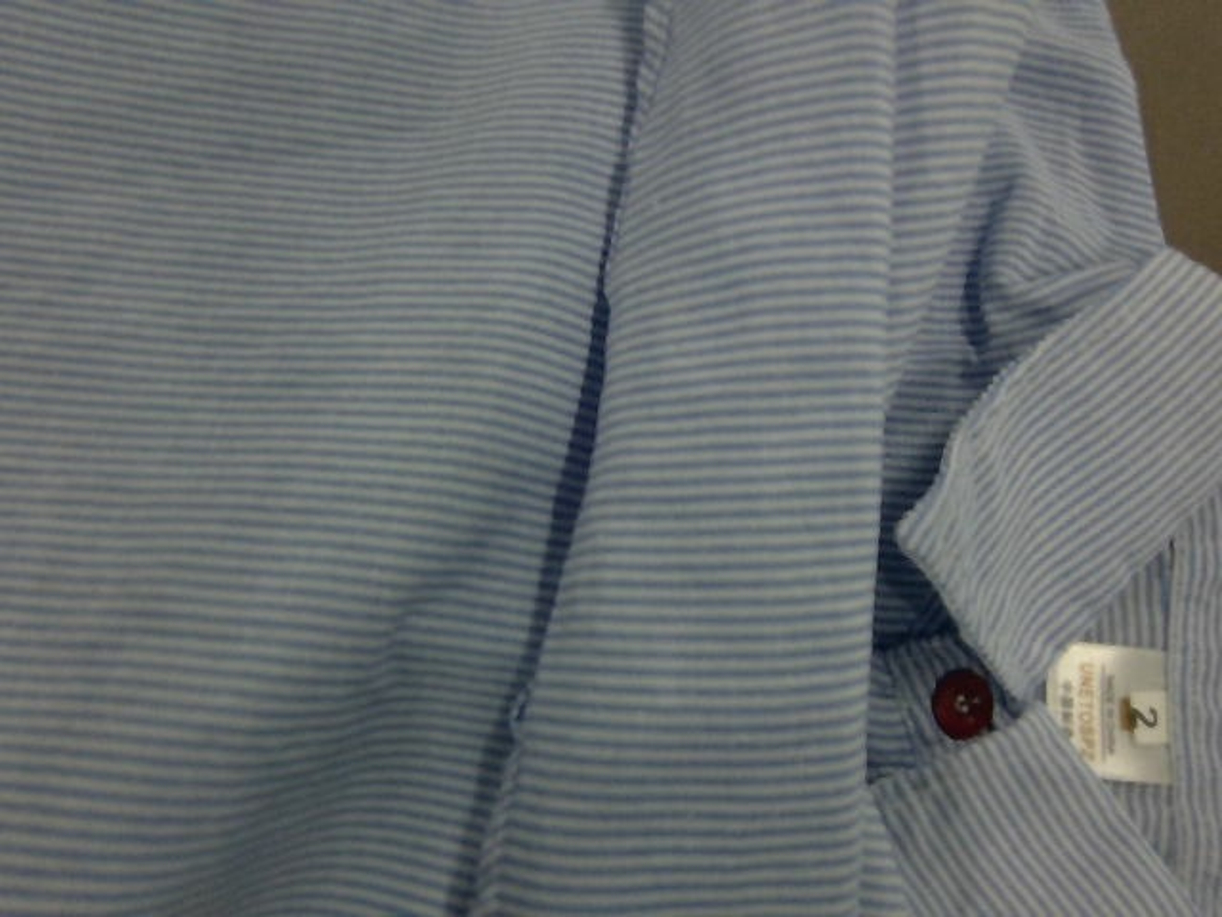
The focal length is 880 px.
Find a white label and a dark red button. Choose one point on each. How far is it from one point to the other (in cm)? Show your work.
White label: at (1108, 700), depth ≈ 17.2 cm
Dark red button: at (963, 703), depth ≈ 16.3 cm
Offset in the image plane ≈ 3.2 cm
Depth offset = 17.2 - 16.3 = 0.9 cm
Straight-line distance = √(offset in the image plane² + depth offset²) = √(3.2² + 0.9²) = 3.3 cm
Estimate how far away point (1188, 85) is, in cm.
20.4
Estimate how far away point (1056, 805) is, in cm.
16.2
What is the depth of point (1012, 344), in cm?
18.0
